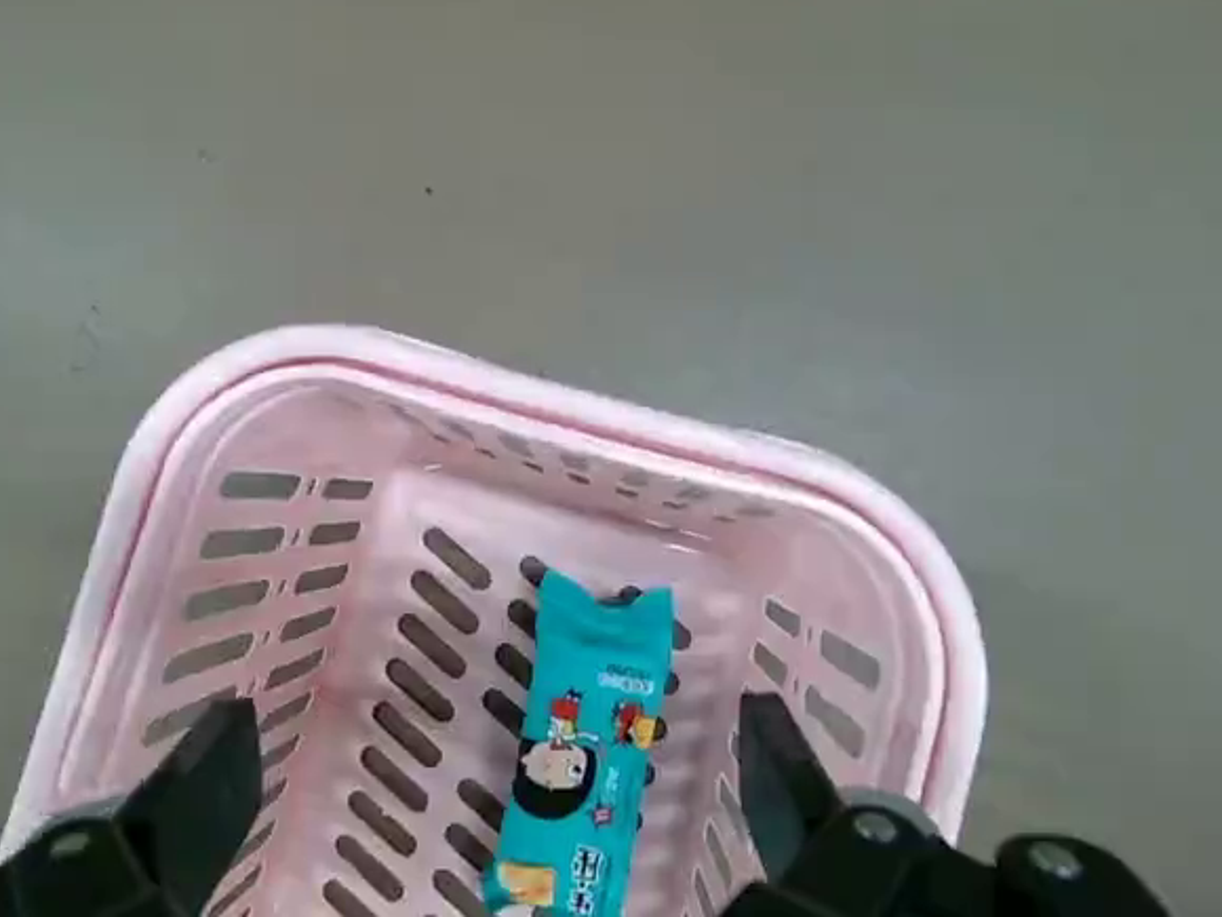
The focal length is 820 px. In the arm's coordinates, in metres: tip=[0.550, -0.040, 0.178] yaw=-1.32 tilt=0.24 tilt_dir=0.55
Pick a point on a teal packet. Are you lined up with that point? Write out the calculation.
Teal packet: at (590, 762)
Going straight down, the gripper lands at: (557, 606)
Offset right in the image ≈ 0.012 m
Offset up in the image ≈ -0.053 m
Image right, in the arm's axes = (cos(yaw), sin(yaw)) = (cos(-1.32), sin(-1.32)) = (0.248, -0.969)
Image up, in the arm's axes = (-sin(yaw), cos(yaw)) = (0.969, 0.248)
Move = offset right × image right + offset up × image up = 0.012 × (0.248, -0.969) + (-0.053) × (0.969, 0.248) = (-0.048, -0.025) m
New position = tip + move = (0.550, -0.040) + (-0.048, -0.025) = (0.502, -0.065) m
Distance to move = √((-0.048)² + (-0.025)²) = 0.054 m
Lined up (within 0.02 m)? 0.054 ≥ 0.02, so no
